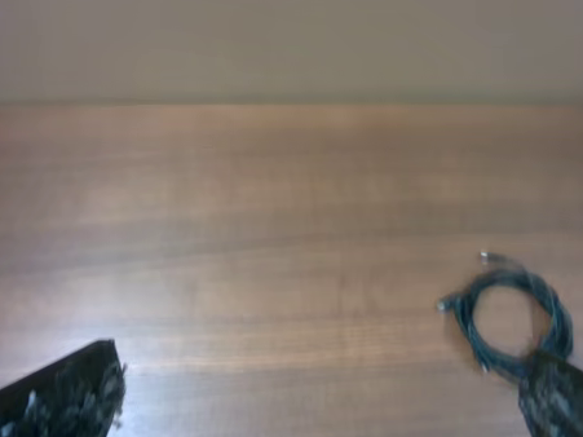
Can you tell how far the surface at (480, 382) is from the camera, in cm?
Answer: Roughly 43 cm from the viewpoint.
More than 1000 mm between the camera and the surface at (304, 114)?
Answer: No
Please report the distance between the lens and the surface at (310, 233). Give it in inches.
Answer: Roughly 20 in.
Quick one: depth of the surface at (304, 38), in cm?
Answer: Looks like 55 cm.
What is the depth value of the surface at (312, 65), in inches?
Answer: Estimated at 23 in.
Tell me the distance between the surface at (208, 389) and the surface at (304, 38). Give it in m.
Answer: Looks like 0.44 m.
